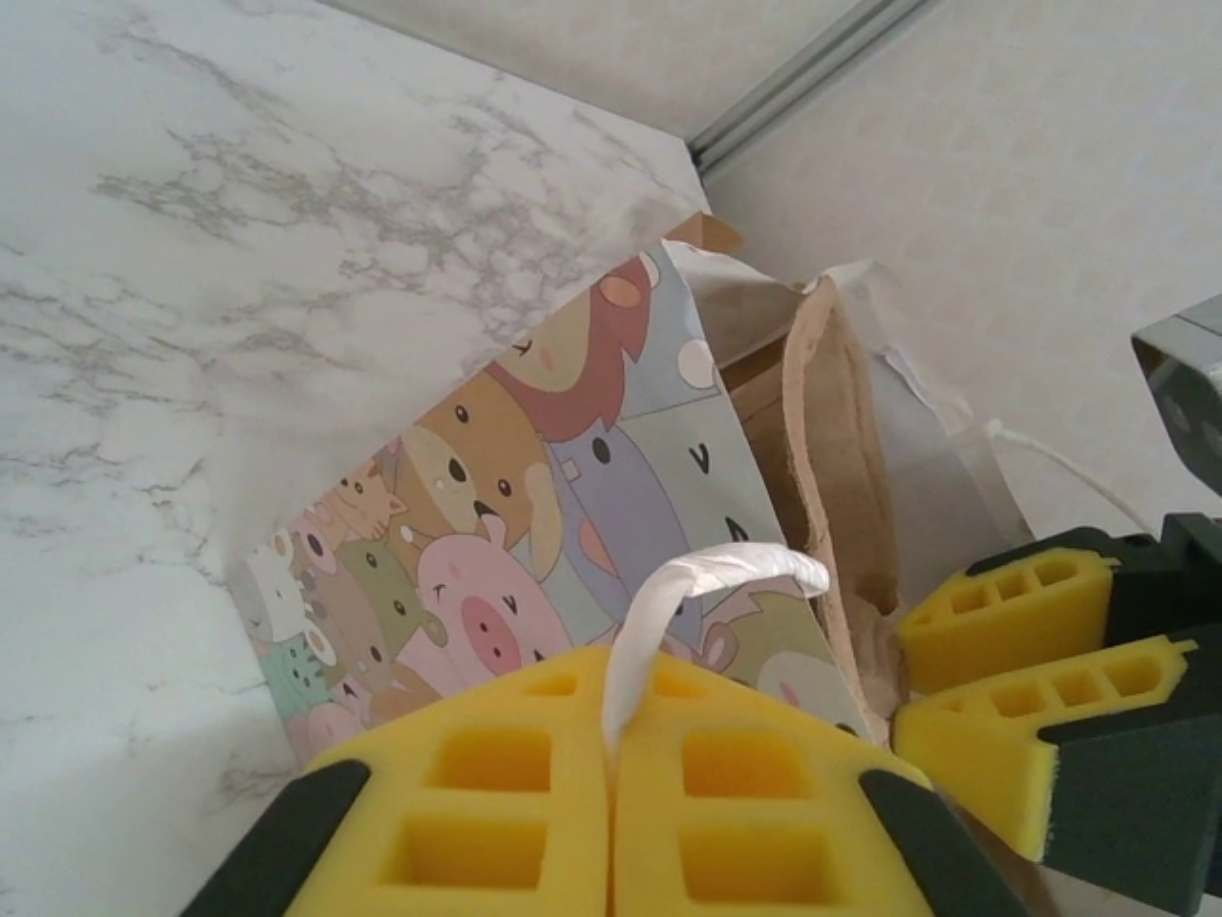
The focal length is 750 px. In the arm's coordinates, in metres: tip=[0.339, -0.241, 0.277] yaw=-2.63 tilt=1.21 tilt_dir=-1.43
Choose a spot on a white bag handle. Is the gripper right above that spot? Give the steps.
White bag handle: at (716, 572)
Where the gripper would land: (102, 816)
Error right in the picture ~ -0.005 m (measured parallel to the ground, though from here the point appears right of the landing spot)
Error up in the picture ~ 0.008 m
Picture right, in the arm's axes = (cos(yaw), sin(yaw)) = (cos(-2.63), sin(-2.63)) = (-0.872, -0.490)
Picture up, in the arm's axes = (-sin(yaw), cos(yaw)) = (0.490, -0.872)
Move = error right * picture right + error up * picture up = -0.005 * (-0.872, -0.490) + 0.008 * (0.490, -0.872) = (0.008, -0.005) m
New position = tip + move = (0.339, -0.241) + (0.008, -0.005) = (0.347, -0.246) m
Length of the move = sqrt(0.008**2 + (-0.005)**2) = 0.009 m
Lined up (within 0.02 m)? 0.009 < 0.02, so yes
